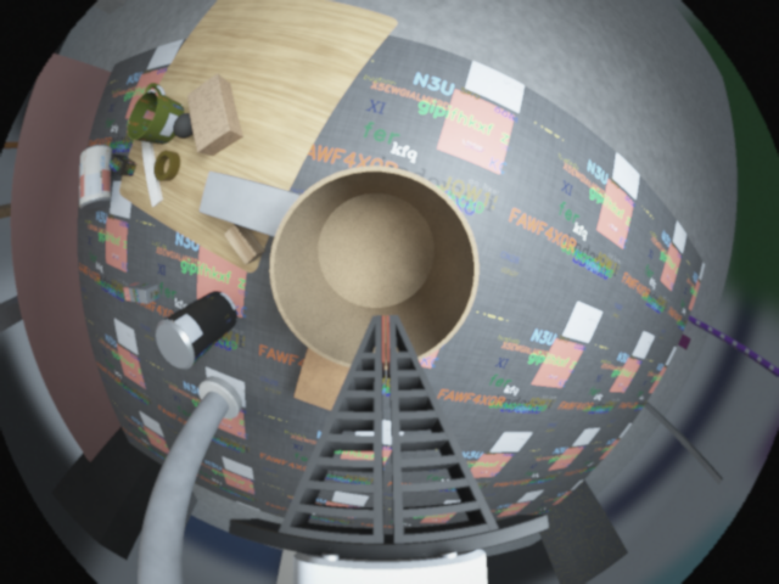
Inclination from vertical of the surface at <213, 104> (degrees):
90
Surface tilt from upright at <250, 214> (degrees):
90
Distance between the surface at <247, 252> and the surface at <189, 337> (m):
0.126
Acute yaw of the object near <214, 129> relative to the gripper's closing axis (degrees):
71
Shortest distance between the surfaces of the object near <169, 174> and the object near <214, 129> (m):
0.062
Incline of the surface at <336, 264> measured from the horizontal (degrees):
0
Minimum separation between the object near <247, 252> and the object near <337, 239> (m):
0.069
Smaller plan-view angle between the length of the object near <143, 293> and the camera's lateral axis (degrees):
5
